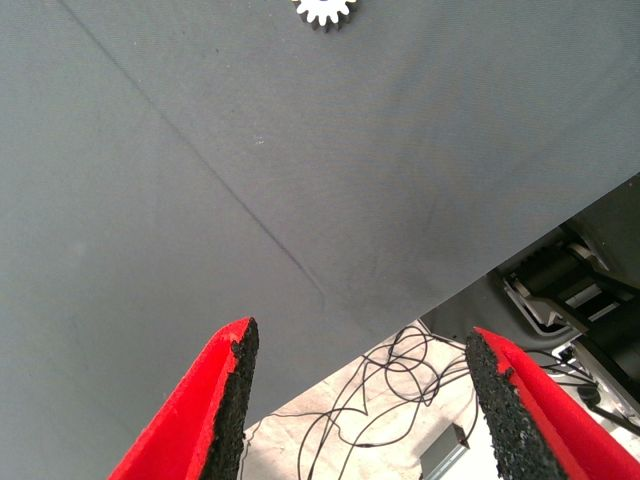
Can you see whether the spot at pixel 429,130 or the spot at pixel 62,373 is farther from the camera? The spot at pixel 62,373.
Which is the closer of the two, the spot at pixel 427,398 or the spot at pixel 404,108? The spot at pixel 404,108.
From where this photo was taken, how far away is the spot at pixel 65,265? 33.2 centimetres.
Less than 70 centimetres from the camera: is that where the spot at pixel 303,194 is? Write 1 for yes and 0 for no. 1
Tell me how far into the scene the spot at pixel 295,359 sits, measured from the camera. 34.6 centimetres.
